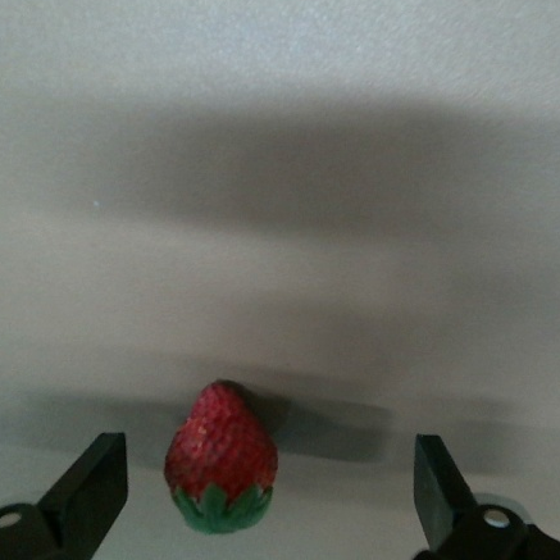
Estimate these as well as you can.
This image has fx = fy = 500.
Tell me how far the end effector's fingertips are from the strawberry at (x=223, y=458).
approx 3.3 cm
